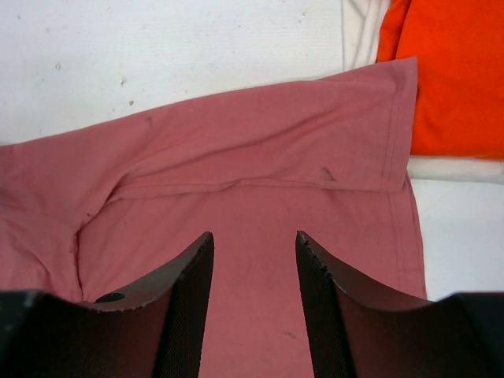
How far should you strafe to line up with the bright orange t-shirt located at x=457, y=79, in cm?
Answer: right by 17.2 cm
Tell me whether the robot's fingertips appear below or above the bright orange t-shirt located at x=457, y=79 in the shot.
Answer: below
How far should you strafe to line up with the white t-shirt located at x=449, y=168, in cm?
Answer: right by 18.3 cm
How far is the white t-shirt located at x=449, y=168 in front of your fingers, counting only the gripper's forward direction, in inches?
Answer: roughly 4.9 in
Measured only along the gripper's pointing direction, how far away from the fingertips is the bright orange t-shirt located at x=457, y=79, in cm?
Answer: roughly 16.2 cm
